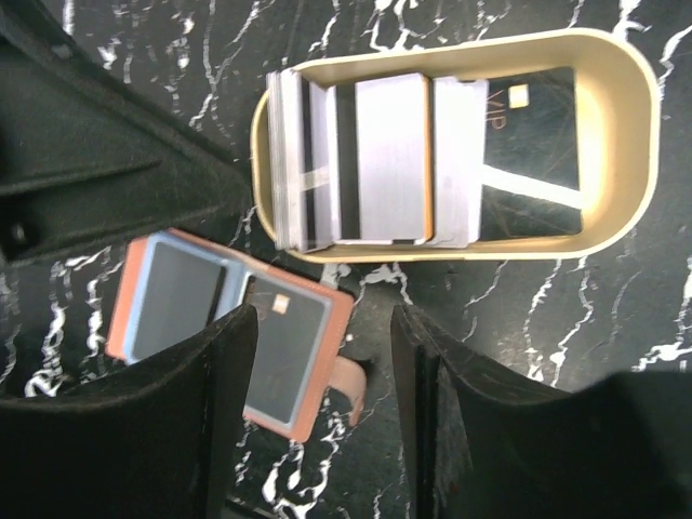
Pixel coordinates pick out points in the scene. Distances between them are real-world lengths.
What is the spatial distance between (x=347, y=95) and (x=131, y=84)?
15.5 cm

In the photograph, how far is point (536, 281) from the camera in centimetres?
24.1

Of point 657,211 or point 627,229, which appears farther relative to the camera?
point 657,211

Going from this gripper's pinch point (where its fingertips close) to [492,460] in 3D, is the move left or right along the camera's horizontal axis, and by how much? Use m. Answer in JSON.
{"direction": "right", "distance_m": 0.028}

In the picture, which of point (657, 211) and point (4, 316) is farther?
point (4, 316)

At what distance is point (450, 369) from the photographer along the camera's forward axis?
85 millimetres

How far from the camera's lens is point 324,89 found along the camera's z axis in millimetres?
233

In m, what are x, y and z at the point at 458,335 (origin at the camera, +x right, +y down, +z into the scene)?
(0.067, 0.043, 0.255)

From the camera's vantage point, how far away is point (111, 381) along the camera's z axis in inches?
3.16

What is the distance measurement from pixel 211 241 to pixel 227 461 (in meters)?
0.197

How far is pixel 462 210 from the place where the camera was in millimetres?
228

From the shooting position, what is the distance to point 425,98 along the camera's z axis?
219mm

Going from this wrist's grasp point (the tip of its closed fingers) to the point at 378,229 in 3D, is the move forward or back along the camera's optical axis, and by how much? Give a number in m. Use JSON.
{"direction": "forward", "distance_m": 0.085}

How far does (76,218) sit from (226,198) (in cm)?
4.9

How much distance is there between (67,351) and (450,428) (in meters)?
0.339

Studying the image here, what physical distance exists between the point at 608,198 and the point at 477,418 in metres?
0.198

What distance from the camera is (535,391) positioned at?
6.8cm

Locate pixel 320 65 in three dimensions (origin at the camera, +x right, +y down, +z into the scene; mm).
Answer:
(-13, -99, 211)

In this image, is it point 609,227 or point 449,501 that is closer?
point 449,501

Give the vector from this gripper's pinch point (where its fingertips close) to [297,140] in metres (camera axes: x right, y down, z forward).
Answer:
(-0.015, -0.076, 0.054)

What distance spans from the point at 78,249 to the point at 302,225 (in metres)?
0.098

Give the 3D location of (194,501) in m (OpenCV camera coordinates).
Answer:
(-0.029, 0.045, 0.080)

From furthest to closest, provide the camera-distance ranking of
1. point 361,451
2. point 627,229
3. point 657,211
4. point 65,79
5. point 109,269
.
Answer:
point 109,269 → point 361,451 → point 657,211 → point 627,229 → point 65,79

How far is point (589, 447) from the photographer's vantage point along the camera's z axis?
40 mm

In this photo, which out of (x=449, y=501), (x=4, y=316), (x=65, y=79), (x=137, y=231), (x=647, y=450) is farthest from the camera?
(x=4, y=316)

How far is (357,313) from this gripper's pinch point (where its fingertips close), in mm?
119

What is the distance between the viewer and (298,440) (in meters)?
0.275
